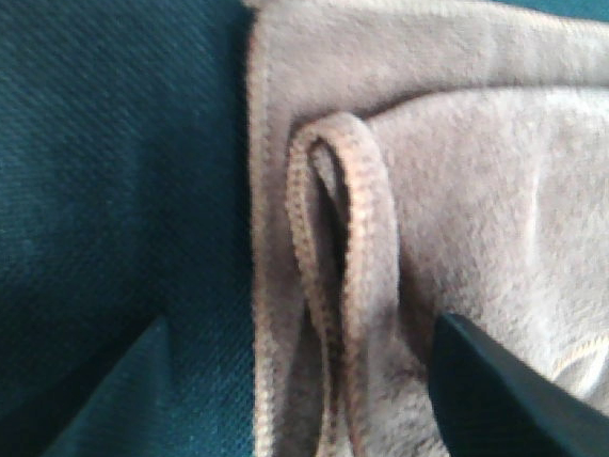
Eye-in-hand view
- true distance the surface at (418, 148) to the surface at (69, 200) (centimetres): 8.1
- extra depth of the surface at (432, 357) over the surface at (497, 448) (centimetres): 3.3
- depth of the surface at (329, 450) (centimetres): 12.9
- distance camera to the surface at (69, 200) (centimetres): 10.8
